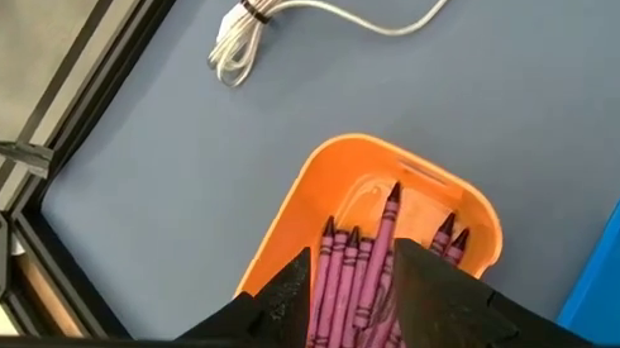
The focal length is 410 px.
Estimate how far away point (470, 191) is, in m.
0.185
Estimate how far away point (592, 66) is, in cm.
22.4
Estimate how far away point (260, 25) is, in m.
0.285
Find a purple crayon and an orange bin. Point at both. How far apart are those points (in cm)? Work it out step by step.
Purple crayon: at (394, 200), depth ≈ 25.1 cm
Orange bin: at (354, 166), depth ≈ 24.2 cm
Gap across the image ≈ 3.2 cm
Depth gap = 25.1 − 24.2 = 0.9 cm
Total distance = √(gap across the image² + depth gap²) = √(3.2² + 0.9²) = 3.3 cm
